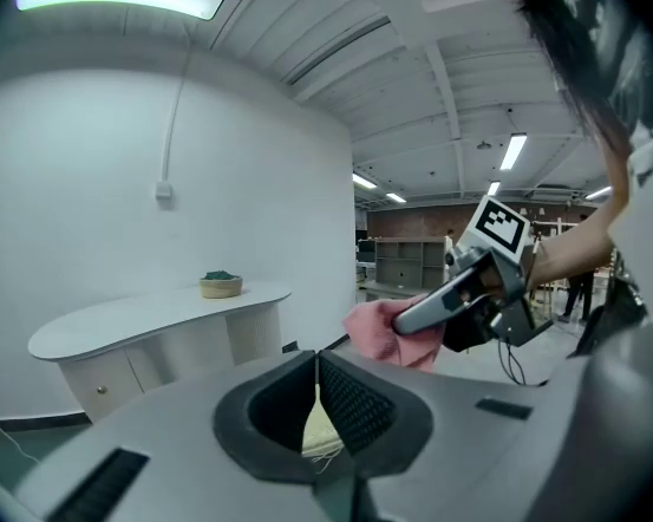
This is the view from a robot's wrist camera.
What's the z-distance of the cloth seen at (389,334) from the camera? Use a full sentence.
=> The distance between the camera and the cloth seen at (389,334) comes out to 7.3 inches.
Tell me the distance from the viewpoint to the spot at pixel (158,318). Use a full sentence.
=> The z-distance from the camera to the spot at pixel (158,318) is 18.4 inches.
how far away is the spot at pixel (432,123) from the camera in this shot
Use a full sentence.
=> The distance between the camera and the spot at pixel (432,123) comes out to 73.3 inches.
Using depth, how far is the spot at pixel (394,334) from the cloth seen at (389,334)? Use a full sentence.
=> The segment joining the spot at pixel (394,334) and the cloth seen at (389,334) has a length of 0.3 inches.
What's the depth of the spot at pixel (254,173) in this frame? Use a full sentence.
=> The spot at pixel (254,173) sits 47.0 inches from the camera.
